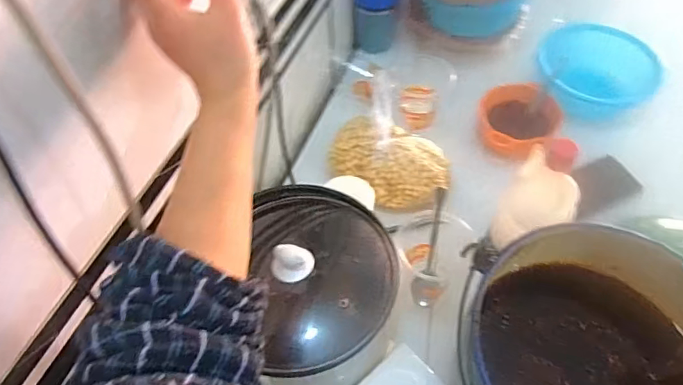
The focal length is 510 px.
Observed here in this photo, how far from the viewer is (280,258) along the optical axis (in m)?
0.545

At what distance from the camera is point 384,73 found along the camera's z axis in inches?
29.97

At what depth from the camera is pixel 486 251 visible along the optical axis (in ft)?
1.664

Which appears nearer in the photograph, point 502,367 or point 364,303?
point 502,367

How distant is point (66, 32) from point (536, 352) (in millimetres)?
521

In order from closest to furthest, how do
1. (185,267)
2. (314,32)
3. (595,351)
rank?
(185,267)
(595,351)
(314,32)

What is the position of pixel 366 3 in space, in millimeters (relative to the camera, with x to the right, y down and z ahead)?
(46, -345, 926)

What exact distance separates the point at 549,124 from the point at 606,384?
1.436ft

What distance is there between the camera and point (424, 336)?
663mm

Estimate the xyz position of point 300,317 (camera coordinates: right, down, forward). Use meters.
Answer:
(-0.052, 0.161, 0.655)

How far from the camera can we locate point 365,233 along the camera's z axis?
0.613 meters

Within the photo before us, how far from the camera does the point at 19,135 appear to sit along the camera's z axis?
13.12 inches

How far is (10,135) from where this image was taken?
32.6cm

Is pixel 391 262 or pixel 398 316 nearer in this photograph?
pixel 391 262

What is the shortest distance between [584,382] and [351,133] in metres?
0.449

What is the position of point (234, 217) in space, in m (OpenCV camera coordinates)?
(-0.078, 0.019, 0.372)

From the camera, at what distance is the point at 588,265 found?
1.932ft

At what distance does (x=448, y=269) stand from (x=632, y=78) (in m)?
0.465

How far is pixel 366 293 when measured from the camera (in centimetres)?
61.6

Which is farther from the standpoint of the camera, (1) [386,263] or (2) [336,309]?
(2) [336,309]

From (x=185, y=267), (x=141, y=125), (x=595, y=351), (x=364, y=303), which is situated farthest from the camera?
(x=364, y=303)

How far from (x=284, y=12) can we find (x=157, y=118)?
0.279 metres

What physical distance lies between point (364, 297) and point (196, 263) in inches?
13.24
